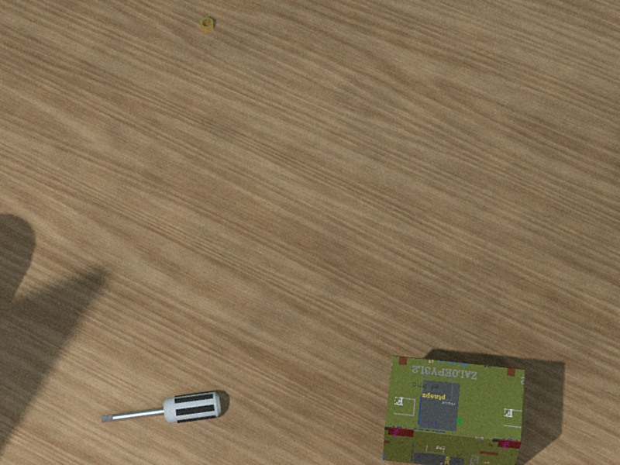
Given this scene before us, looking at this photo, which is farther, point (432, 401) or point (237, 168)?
point (237, 168)

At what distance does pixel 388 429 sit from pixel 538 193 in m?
0.306

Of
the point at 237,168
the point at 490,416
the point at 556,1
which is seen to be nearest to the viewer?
the point at 490,416

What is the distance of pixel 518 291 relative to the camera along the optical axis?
4.175ft

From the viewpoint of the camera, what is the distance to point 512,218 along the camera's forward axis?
4.292 ft

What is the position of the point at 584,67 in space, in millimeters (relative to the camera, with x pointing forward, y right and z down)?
(1387, 267, -160)

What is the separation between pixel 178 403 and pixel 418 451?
20.6 cm

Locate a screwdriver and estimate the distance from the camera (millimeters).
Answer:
[177, 409], 1203 millimeters

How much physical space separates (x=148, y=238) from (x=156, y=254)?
0.019 meters

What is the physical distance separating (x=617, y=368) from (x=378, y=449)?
0.220m

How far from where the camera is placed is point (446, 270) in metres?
1.284

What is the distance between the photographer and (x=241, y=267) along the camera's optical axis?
1.290m

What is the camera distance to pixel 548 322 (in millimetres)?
1257

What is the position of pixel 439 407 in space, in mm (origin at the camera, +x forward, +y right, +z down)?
(1139, 103, 140)

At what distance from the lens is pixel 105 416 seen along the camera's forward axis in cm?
120.9

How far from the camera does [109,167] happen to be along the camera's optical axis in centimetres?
134.6

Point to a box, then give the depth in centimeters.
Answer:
(452, 413), 113.6 centimeters

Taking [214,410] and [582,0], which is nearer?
[214,410]

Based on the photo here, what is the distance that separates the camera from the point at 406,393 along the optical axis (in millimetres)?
1145
